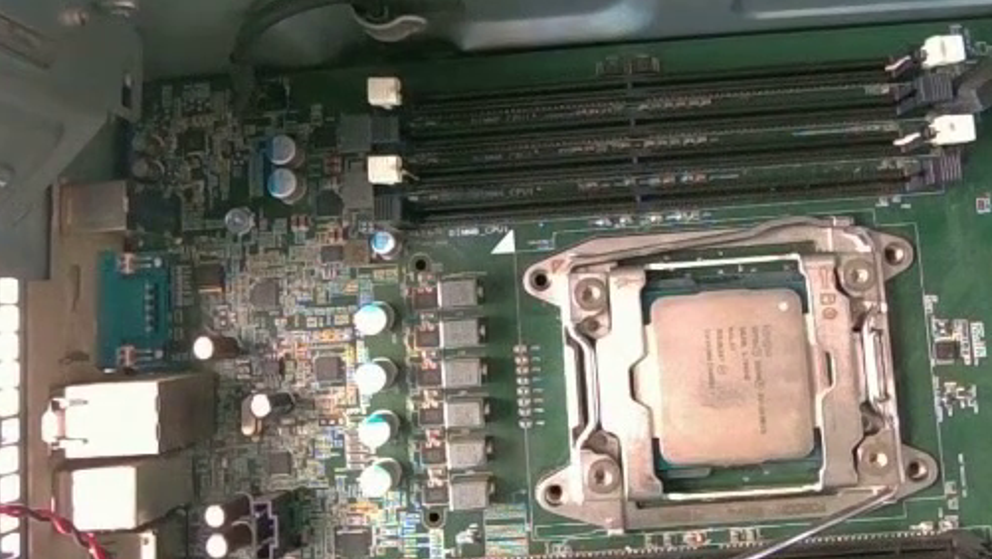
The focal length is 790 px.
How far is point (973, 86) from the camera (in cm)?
18.9
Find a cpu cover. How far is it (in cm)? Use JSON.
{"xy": [604, 375], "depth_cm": 20.1}
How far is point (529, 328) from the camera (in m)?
0.209
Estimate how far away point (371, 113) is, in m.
0.215
